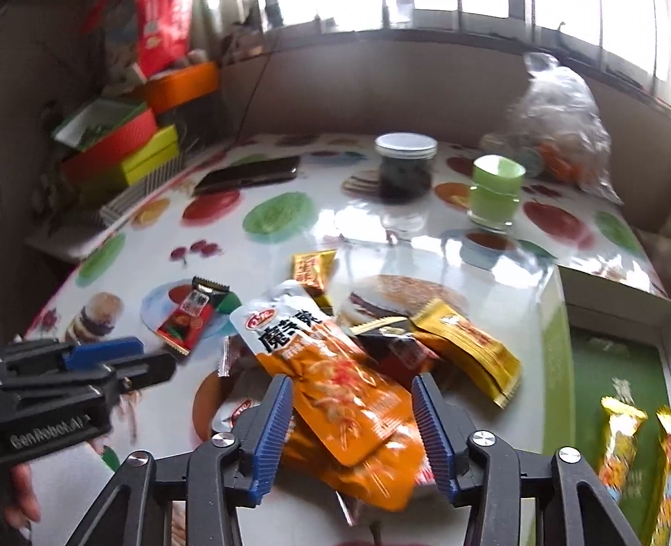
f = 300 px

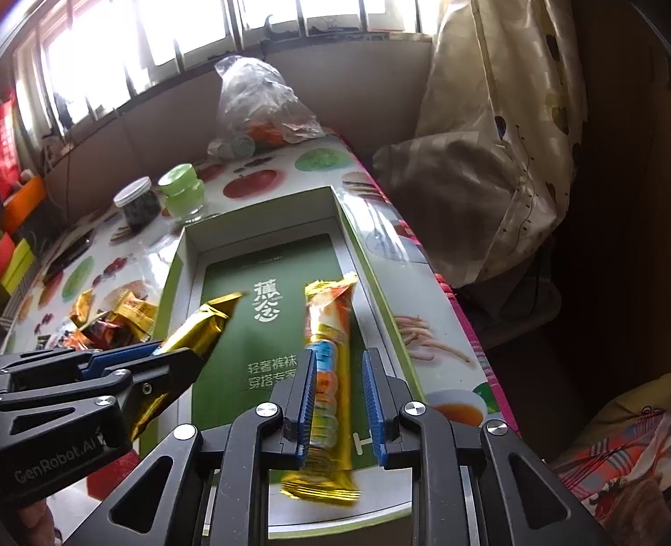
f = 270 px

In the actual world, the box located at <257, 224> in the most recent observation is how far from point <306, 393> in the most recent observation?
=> I get 19.2 centimetres.
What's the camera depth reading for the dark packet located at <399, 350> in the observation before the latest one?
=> 15.8 centimetres, roughly.
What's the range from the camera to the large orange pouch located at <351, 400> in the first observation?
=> Roughly 14.4 centimetres.
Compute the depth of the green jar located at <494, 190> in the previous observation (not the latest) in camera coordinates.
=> Estimated at 25.1 centimetres.
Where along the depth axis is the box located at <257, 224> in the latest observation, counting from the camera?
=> The camera is 24.6 centimetres from the box located at <257, 224> in the latest observation.
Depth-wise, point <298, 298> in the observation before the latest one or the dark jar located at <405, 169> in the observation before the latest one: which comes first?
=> Point <298, 298> in the observation before the latest one is closer to the camera.
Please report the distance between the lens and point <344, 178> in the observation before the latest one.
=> I'd estimate 38.7 centimetres.
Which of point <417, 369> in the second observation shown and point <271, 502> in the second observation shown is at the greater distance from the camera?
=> Point <417, 369> in the second observation shown is further away.
